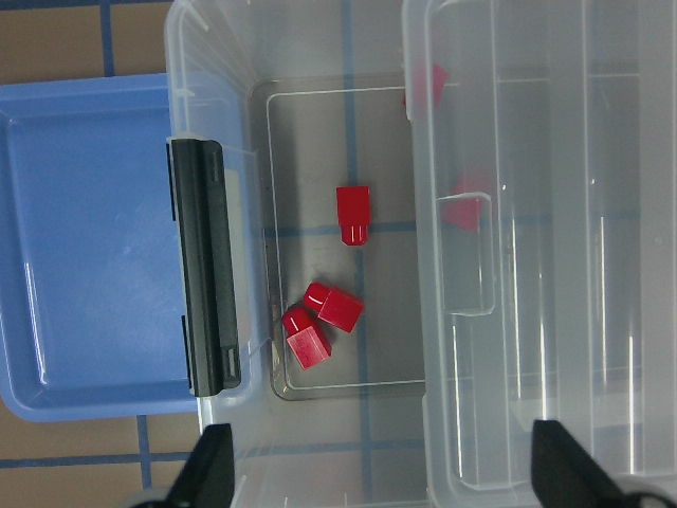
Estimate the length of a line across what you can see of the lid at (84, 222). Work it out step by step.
Physical span: about 33.0 cm
Edge pixels: (74, 80), (99, 416)
Apparent span = sqrt((99 - 74)^2 + (416 - 80)^2) = 337 px
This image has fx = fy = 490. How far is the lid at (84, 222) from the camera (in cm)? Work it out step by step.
Distance from the camera = focal length * physical span / apparent span = 490 * 33.0 / 337 = 48.0 cm
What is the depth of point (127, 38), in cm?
48.4
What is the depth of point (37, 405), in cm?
49.4
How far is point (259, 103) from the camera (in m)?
0.490
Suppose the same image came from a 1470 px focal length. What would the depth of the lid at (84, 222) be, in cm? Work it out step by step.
Distance from the camera = focal length * physical span / apparent span = 1470 * 33.0 / 337 = 143.9 cm
